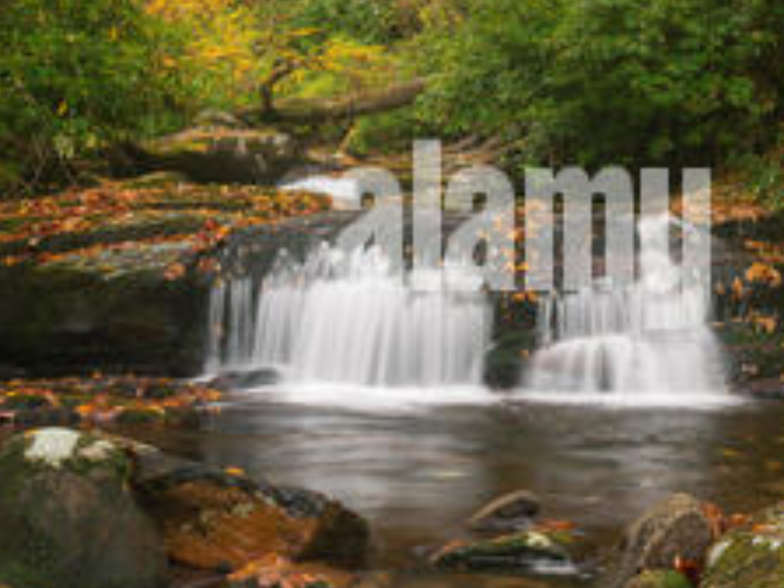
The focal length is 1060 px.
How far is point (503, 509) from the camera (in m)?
5.94
